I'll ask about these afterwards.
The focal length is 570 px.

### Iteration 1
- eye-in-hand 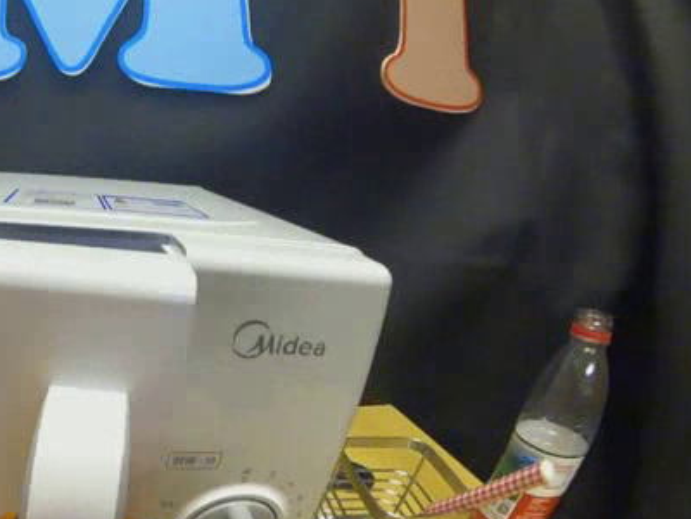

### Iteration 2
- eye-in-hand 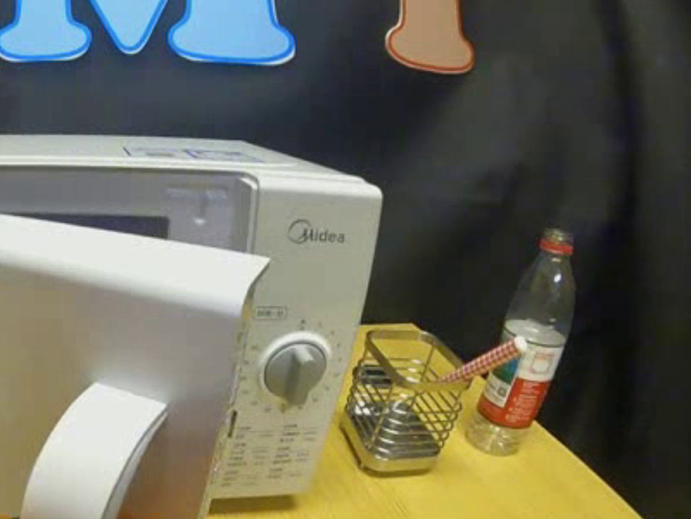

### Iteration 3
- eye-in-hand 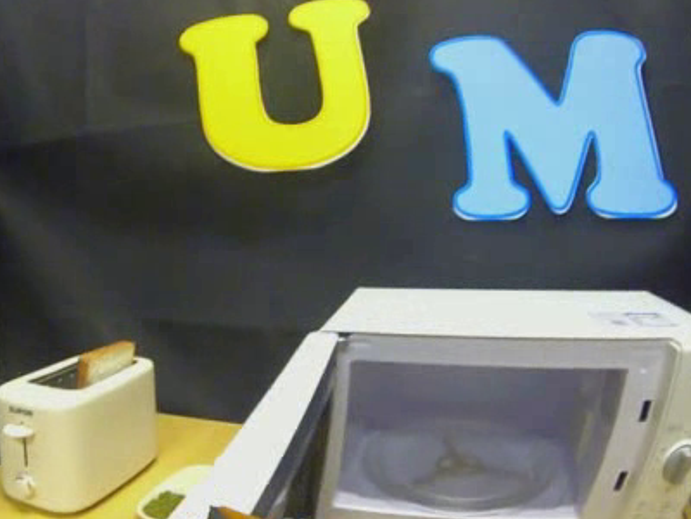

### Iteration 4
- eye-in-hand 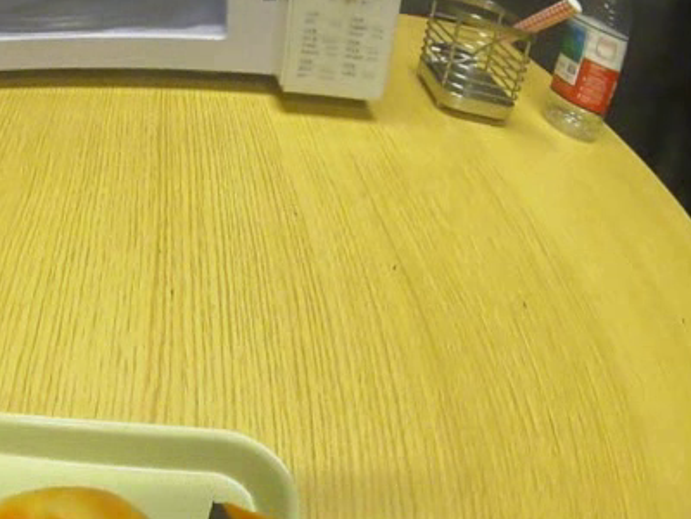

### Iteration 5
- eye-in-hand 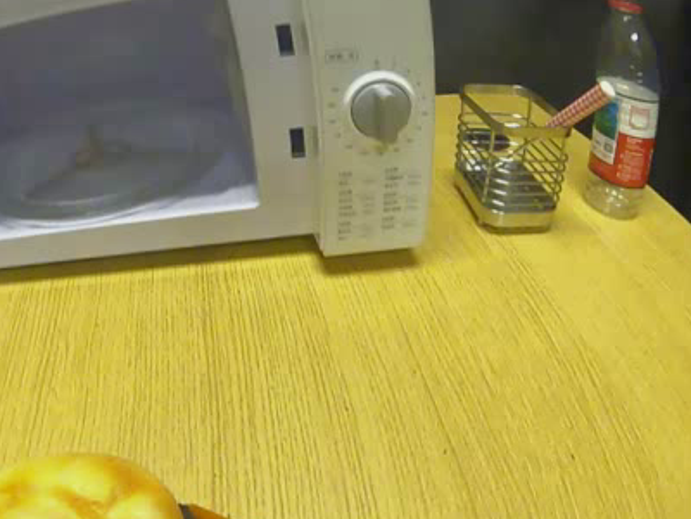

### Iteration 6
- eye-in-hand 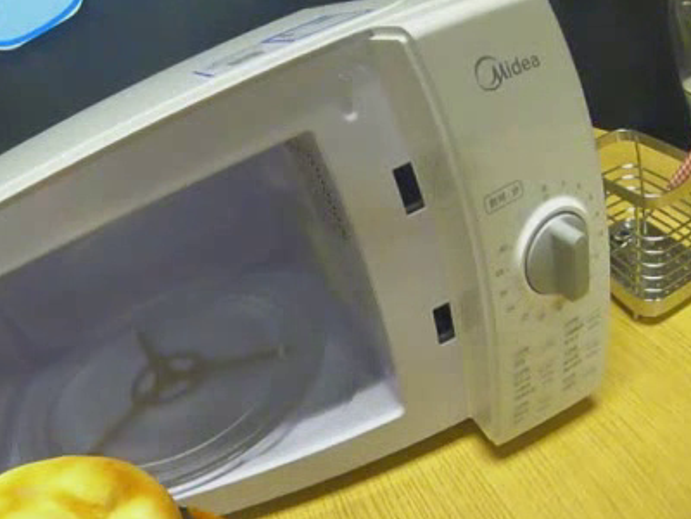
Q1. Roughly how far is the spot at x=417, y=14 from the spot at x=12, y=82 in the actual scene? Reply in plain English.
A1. Straight line: 44.6 cm.

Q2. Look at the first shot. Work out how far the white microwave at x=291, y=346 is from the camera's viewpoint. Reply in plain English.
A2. Approximately 17.2 cm.

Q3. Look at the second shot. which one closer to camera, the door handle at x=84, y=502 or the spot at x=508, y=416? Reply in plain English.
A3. The door handle at x=84, y=502 is in front.

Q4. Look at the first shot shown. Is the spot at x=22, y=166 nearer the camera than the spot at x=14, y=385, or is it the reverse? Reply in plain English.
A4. That would be the spot at x=14, y=385.

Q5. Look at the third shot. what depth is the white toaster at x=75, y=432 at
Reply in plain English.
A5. I'd estimate 50.1 cm.

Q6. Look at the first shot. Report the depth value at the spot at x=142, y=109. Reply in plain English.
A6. It's roughly 49.0 cm from the lens.

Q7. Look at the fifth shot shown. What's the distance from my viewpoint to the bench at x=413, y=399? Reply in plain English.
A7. The depth is 31.0 cm.

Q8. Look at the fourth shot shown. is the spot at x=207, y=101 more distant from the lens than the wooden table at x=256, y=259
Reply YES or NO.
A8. YES

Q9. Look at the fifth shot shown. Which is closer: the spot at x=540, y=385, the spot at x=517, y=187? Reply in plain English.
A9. The spot at x=540, y=385 is nearer the lens.

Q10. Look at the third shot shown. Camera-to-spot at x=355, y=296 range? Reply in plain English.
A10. Somewhere near 71.7 cm.

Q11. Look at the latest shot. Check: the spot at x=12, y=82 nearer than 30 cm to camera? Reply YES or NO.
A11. NO

